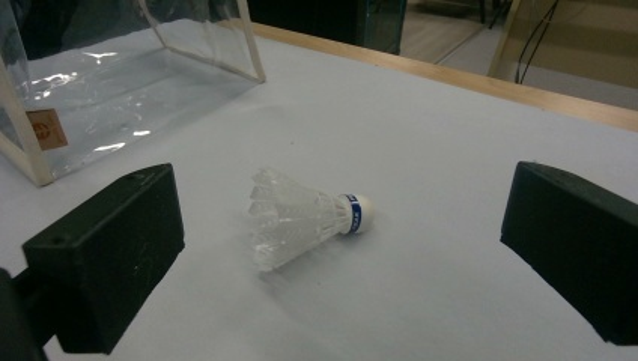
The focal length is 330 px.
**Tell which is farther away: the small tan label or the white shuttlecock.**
the small tan label

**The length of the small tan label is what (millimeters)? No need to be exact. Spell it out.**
thirty-one millimetres

